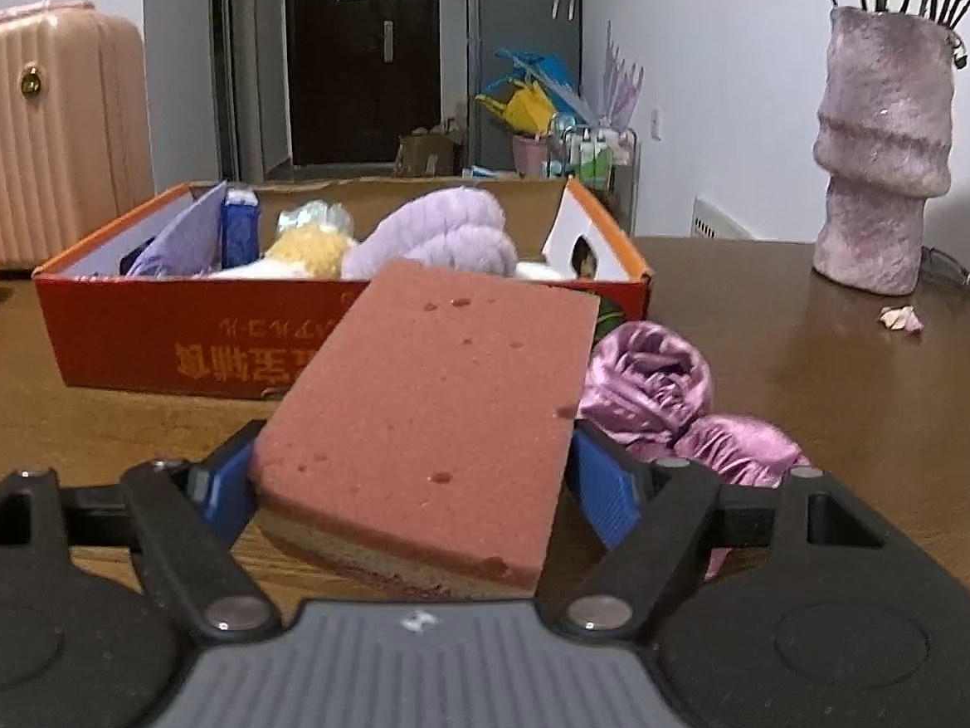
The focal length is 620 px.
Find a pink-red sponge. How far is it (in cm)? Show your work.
Location: (429, 410)
Opposite edges: (286, 395), (567, 455)
Size in the image = √((567 − 286)² + (455 − 395)²) = 287 px
Real size ≈ 6.3 cm
Distance from the camera = focal length × real size ÷ size in the image = 620 × 6.3 ÷ 287 = 13.6 cm
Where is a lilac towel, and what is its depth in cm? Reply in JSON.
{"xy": [446, 236], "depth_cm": 28.2}
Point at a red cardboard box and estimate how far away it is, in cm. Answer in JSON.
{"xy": [172, 344], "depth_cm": 30.0}
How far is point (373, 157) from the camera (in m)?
4.810
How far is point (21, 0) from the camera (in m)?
2.288
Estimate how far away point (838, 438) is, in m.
0.259
